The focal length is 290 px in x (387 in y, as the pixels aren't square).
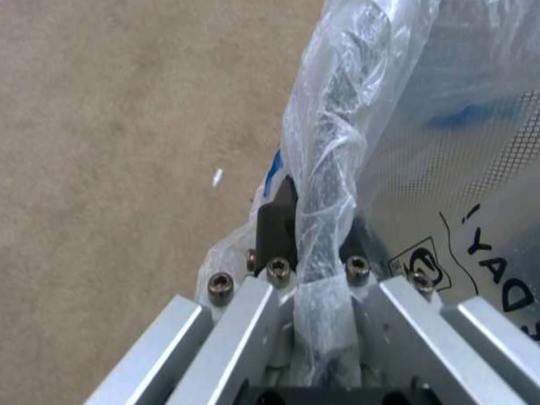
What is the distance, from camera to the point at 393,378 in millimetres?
83

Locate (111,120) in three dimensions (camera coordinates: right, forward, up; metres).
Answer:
(-0.259, 0.476, 0.101)

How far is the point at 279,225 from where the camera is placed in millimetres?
116

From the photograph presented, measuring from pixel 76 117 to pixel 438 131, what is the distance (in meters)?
0.514

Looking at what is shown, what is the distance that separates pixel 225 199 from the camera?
46.0 cm

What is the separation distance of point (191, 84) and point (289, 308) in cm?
49.0

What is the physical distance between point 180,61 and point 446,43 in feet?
1.560

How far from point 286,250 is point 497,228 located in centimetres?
18.2

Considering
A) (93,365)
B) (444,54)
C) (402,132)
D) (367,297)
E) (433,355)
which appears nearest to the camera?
(433,355)

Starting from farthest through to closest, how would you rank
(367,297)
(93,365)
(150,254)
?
1. (150,254)
2. (93,365)
3. (367,297)

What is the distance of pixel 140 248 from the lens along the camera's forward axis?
417 mm

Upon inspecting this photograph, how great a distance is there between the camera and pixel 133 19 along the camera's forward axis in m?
0.554

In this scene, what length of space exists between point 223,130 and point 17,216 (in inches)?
12.22

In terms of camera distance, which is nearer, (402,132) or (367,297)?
(367,297)

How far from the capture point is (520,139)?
0.177 metres

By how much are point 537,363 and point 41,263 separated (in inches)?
19.44

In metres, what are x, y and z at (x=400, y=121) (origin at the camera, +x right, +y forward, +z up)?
(0.089, 0.193, 0.041)

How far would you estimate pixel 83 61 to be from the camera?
50.7 cm

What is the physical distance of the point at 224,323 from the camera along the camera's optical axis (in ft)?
0.249

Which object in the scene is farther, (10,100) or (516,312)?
(10,100)

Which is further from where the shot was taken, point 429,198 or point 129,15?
point 129,15

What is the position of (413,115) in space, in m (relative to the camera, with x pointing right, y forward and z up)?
(0.096, 0.191, 0.044)

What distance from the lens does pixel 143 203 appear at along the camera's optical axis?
43.9 cm
